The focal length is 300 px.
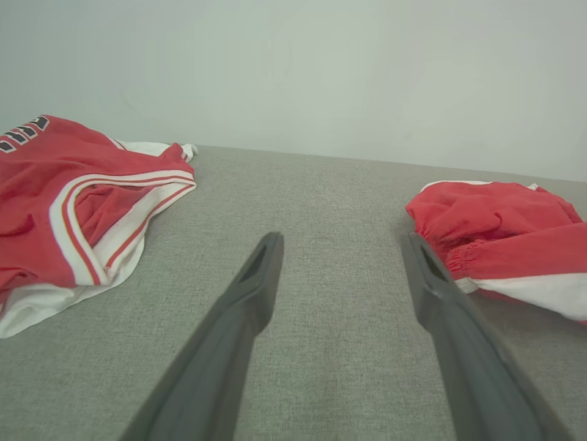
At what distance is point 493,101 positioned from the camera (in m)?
0.60

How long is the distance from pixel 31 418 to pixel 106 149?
0.27m

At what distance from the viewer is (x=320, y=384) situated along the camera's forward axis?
17.7cm

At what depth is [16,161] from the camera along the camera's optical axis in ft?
0.83

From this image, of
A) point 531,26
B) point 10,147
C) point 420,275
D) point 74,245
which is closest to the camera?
point 420,275

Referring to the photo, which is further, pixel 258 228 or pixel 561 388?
pixel 258 228

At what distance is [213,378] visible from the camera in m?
0.06

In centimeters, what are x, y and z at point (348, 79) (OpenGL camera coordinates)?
(11.3, 28.6, -59.9)

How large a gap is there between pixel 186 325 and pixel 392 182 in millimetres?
303

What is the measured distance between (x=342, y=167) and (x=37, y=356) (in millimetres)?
370

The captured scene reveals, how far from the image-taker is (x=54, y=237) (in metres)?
0.23

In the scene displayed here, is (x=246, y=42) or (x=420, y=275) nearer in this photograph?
(x=420, y=275)

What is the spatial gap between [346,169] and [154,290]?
0.955 feet

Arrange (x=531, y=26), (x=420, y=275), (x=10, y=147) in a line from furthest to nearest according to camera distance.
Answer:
(x=531, y=26)
(x=10, y=147)
(x=420, y=275)

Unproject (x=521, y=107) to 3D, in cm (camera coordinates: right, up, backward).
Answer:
(50.6, 25.5, -60.0)

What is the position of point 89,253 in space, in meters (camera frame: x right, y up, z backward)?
(-0.145, -0.024, -0.228)

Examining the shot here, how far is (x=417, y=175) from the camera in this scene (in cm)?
41.8

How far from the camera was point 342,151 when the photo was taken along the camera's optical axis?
670mm

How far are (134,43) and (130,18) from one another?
0.132ft

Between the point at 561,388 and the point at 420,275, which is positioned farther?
the point at 561,388

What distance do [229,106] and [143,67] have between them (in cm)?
17.0

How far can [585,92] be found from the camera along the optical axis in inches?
22.48

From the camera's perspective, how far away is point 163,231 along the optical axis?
11.25 inches
